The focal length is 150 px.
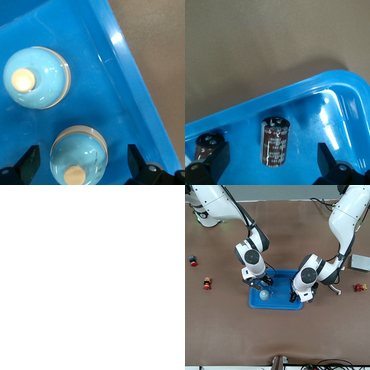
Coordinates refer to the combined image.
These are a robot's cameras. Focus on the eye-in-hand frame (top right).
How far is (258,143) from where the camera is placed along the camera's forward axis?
0.585 feet

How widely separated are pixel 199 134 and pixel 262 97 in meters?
0.076

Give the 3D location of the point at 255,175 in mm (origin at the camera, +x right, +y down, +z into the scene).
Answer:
(-28, 105, 189)

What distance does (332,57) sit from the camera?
6.02 inches

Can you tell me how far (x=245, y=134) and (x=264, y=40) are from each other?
0.352 ft

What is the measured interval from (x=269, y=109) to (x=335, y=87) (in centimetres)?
7.4

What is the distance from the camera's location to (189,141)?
182mm

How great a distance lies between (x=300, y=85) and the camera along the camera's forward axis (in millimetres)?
129

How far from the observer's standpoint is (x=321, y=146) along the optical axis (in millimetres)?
137

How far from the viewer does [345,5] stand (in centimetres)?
14.0

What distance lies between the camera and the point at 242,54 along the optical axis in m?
0.157

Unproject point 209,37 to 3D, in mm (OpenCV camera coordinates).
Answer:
(-70, -56, 154)

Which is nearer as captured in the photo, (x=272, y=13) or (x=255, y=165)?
(x=272, y=13)

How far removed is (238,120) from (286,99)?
50 mm

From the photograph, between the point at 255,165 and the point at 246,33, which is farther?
the point at 255,165

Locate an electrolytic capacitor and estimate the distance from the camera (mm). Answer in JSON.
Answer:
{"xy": [274, 140], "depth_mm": 145}

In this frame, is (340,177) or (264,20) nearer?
(340,177)

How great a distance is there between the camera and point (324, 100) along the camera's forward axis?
162 millimetres
